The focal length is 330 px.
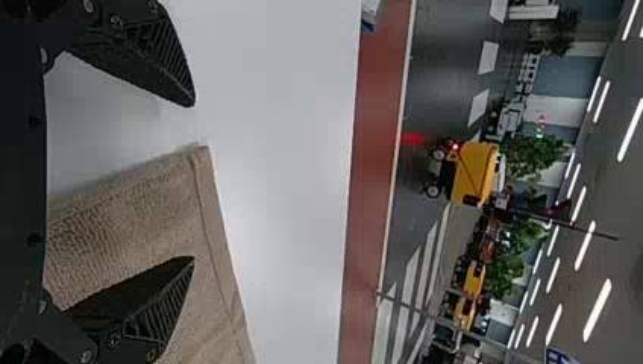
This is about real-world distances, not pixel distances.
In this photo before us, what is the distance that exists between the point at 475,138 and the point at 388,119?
17.367ft

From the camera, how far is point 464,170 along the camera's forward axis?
3.964m

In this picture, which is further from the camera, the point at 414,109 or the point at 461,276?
the point at 461,276

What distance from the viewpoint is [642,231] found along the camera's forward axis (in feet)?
15.643

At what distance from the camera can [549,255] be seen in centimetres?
1068.1

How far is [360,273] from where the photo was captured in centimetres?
303.0

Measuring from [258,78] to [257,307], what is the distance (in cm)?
20.5

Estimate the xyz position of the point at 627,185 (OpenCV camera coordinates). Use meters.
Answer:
(5.539, 0.094, 5.898)

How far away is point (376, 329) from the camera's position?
4.030m

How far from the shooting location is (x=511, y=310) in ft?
40.961

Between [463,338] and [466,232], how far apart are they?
114.74 inches

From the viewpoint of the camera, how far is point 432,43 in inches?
127.37

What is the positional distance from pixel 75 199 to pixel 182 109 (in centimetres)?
7.4

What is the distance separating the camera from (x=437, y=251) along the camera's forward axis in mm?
6201

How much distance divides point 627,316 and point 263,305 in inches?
241.76

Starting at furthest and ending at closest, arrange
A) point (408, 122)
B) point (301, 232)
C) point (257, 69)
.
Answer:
1. point (408, 122)
2. point (301, 232)
3. point (257, 69)

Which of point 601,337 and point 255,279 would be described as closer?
point 255,279

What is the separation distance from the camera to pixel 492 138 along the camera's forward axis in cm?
828.0

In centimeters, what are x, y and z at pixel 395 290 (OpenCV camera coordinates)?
(95.4, 142.8, 426.0)

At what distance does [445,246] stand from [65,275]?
7.374 m

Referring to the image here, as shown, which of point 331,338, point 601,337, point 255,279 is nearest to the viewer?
point 255,279

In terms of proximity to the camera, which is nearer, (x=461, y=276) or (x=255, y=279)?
(x=255, y=279)

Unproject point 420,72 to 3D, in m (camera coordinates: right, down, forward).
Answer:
(0.953, -1.044, 3.147)
